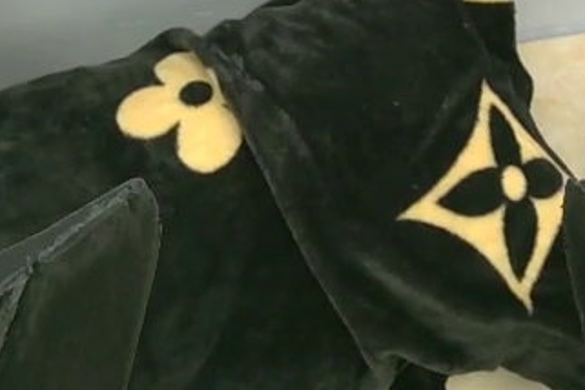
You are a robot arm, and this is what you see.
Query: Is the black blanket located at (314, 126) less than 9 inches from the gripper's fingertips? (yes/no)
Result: no
